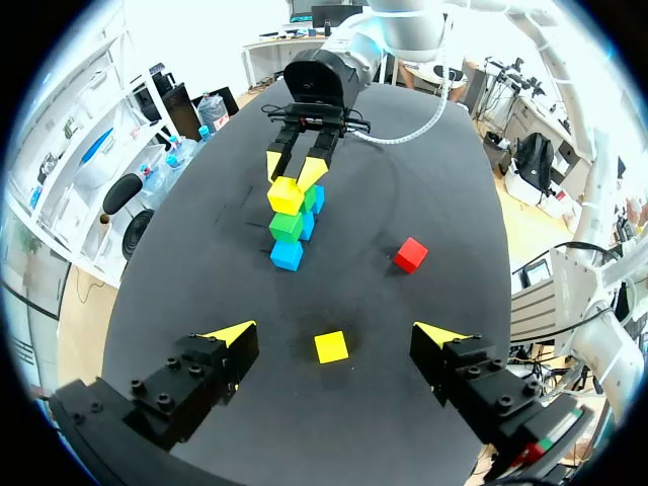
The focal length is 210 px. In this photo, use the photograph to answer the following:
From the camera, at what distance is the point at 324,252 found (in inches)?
11.38

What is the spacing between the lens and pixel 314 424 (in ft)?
0.619

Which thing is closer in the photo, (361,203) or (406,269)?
(406,269)

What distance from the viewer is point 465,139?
421mm

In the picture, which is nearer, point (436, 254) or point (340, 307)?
point (340, 307)

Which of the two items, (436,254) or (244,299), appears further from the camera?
(436,254)

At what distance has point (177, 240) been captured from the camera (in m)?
0.301

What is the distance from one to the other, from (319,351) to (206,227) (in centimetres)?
26.7

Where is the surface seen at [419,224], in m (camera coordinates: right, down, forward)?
(0.132, -0.036, 0.308)

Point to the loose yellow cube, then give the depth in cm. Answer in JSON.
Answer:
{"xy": [330, 345], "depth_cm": 20.9}

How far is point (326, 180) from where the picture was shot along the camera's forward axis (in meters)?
0.347

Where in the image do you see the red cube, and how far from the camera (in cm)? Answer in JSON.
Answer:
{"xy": [409, 254], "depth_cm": 25.4}

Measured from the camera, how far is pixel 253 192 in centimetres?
33.9

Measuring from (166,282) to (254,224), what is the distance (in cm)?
18.4

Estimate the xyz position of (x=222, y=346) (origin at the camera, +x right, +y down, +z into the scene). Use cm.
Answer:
(-4.4, 3.9, 6.9)

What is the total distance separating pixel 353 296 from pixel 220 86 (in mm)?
2803

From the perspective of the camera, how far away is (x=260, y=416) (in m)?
0.190

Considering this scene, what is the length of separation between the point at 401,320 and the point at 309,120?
0.911 ft

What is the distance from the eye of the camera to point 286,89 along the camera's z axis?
1.774ft
